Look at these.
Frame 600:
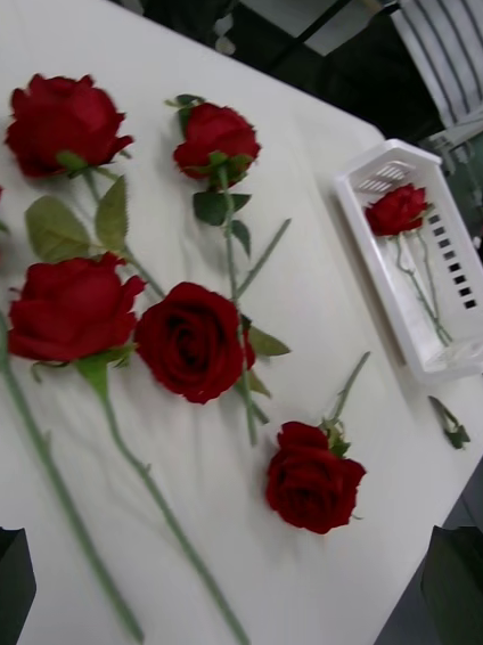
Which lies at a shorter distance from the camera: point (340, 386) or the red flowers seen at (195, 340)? Should be the red flowers seen at (195, 340).
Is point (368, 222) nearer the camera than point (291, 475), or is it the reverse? Point (291, 475).
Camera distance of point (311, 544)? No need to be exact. Its depth is about 43 cm.
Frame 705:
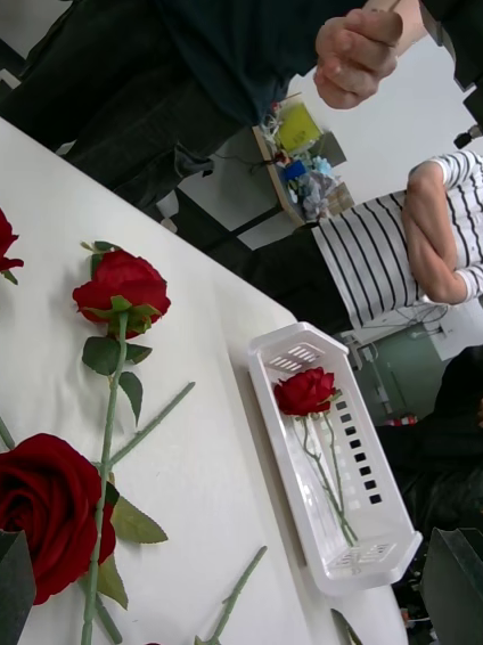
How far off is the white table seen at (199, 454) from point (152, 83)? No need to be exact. About 63 cm, straight-line.
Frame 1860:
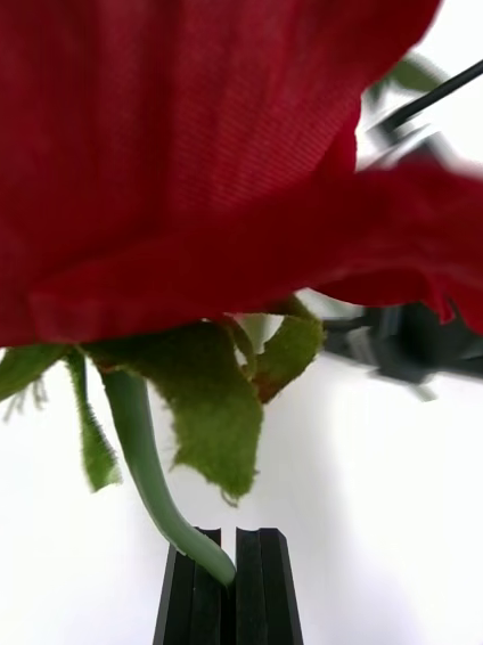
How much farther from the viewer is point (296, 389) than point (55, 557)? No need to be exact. By about 9 cm.
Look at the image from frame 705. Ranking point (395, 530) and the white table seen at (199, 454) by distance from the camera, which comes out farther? Point (395, 530) lies farther out.
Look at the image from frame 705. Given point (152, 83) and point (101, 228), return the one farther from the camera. Farther: point (152, 83)
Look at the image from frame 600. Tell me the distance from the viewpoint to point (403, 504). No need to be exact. Roughly 57 cm from the viewpoint.
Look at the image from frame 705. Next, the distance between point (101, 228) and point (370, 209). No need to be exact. Roughly 109 cm in a straight line.
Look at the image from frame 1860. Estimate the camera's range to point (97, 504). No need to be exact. About 28 cm.
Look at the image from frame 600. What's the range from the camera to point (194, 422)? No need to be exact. That's 37 cm.
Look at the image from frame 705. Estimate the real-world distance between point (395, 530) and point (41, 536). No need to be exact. I'd say 70 cm.
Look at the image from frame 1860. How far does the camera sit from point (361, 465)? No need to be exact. Roughly 39 cm from the viewpoint.
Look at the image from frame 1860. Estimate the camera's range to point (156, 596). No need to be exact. About 30 cm from the camera.
